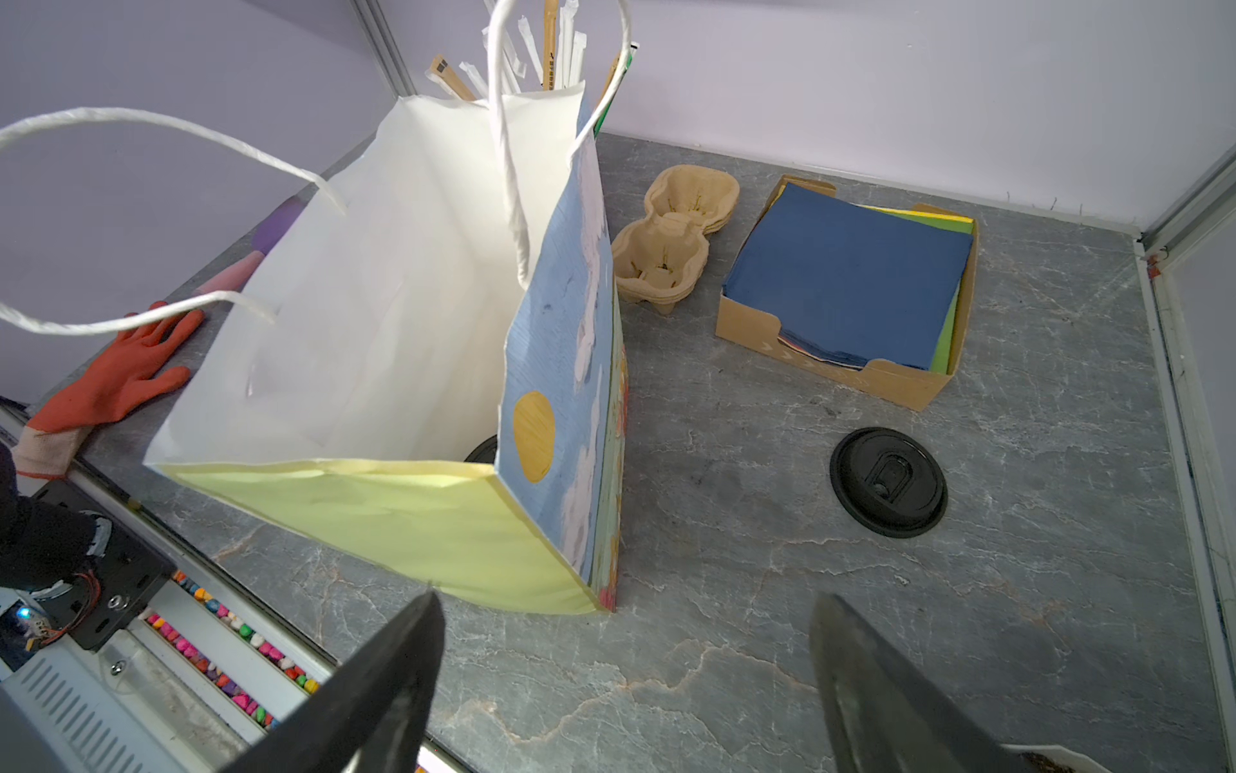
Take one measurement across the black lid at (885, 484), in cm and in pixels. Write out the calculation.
Physical span ~ 8.2 cm
Edges: (854, 516), (922, 448)
Span in the image = sqrt((922 - 854)**2 + (516 - 448)**2) = 96 px
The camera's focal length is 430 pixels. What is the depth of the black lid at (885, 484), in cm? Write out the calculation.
Depth = focal length * physical span / span in the image = 430 * 8.2 / 96 = 36.7 cm
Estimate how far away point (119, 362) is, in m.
0.500
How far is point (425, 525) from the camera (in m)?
0.155
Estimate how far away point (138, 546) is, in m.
0.396
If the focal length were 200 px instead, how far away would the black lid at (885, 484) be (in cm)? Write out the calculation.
Depth = focal length * physical span / span in the image = 200 * 8.2 / 96 = 17.1 cm
